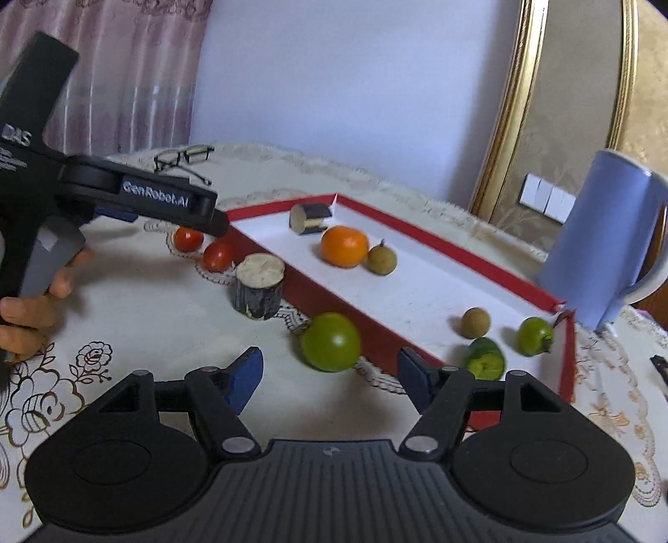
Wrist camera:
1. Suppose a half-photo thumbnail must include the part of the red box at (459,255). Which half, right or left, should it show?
right
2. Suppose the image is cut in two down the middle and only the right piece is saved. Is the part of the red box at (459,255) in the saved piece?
yes
